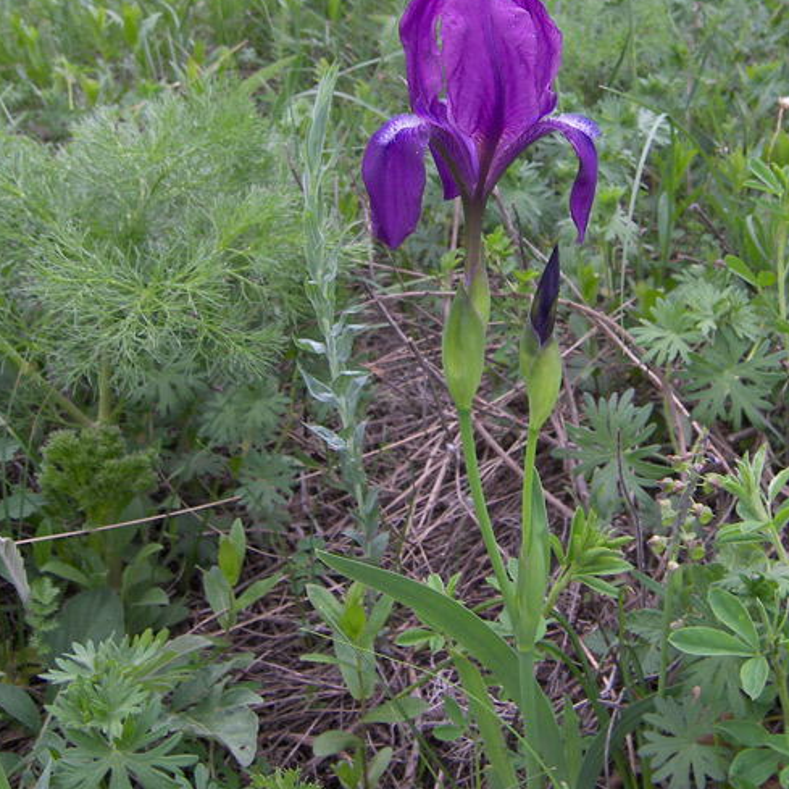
Seen from the camera, the broad green leaf at (468, 641) lies at a depth of 33.2 cm.
The depth of the flower bud at (542, 346) is 33.1 cm.
From the lens, the spot at (142, 317) is about 44.2 cm away.
